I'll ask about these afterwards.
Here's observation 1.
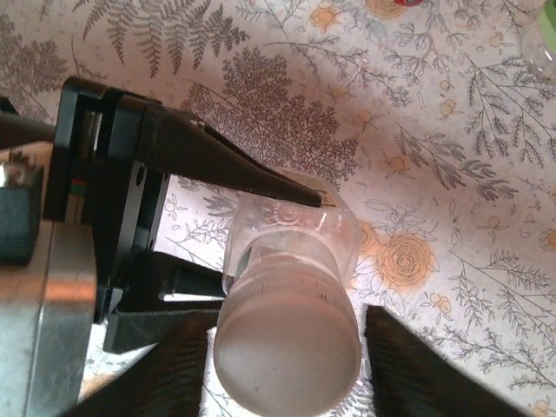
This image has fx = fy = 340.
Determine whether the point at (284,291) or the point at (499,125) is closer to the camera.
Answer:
The point at (284,291) is in front.
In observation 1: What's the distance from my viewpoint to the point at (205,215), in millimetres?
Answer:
Estimated at 278 millimetres.
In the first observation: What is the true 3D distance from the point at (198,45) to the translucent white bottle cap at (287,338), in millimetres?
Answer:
~278 millimetres
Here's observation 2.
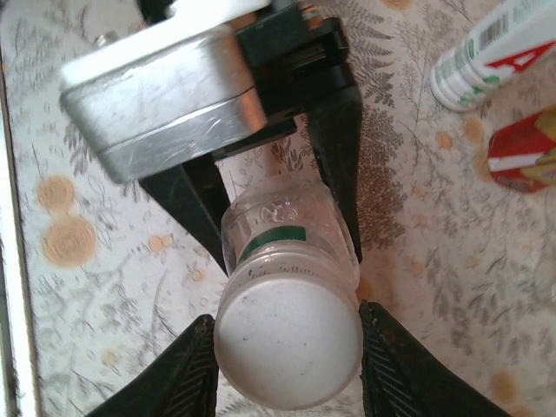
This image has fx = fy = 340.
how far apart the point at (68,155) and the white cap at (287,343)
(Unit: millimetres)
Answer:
The distance is about 269 millimetres.
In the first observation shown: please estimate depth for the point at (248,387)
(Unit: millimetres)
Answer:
Depth: 85 millimetres.
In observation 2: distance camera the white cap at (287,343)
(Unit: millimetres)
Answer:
Its depth is about 87 millimetres.
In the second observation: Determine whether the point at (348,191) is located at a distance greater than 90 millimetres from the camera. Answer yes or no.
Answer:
yes
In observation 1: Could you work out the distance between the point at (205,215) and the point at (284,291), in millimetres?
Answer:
Around 204 millimetres, point to point.
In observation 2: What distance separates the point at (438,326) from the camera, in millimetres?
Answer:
The point at (438,326) sits about 315 millimetres away.
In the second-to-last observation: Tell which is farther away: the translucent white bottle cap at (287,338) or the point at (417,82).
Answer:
Looks like the point at (417,82).
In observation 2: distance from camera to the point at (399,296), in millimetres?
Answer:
The camera is 312 millimetres from the point at (399,296).
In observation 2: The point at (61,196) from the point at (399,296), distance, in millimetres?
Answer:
Around 303 millimetres, point to point.
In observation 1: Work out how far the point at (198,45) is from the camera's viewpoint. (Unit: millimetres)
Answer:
The point at (198,45) sits about 287 millimetres away.
